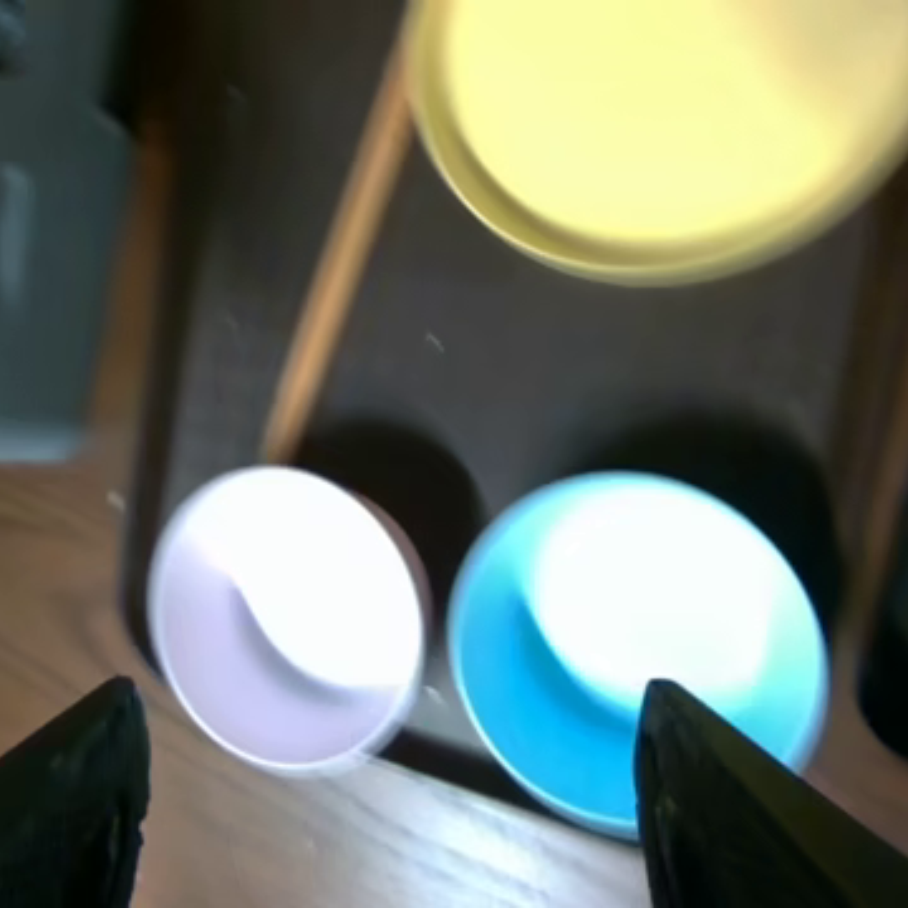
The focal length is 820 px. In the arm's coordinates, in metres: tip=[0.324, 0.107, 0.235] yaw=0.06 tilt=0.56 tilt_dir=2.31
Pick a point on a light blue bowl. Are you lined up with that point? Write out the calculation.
Light blue bowl: pixel (558, 735)
Going straight down, the gripper lands at: (611, 542)
Offset right in the picture: about -0.018 m
Offset up in the picture: about -0.073 m
Picture right, in the arm's axes = (cos(yaw), sin(yaw)) = (cos(0.06), sin(0.06)) = (0.998, 0.060)
Picture up, in the arm's axes = (-sin(yaw), cos(yaw)) = (-0.060, 0.998)
Move = offset right * picture right + offset up * picture up = -0.018 * (0.998, 0.060) + (-0.073) * (-0.060, 0.998) = (-0.014, -0.074) m
Goal = tip + move = (0.324, 0.107) + (-0.014, -0.074) = (0.310, 0.033) m
Length of the move = sqrt((-0.014)^2 + (-0.074)^2) = 0.075 m
Lined up (within 0.02 m)? 0.075 >= 0.02, so no
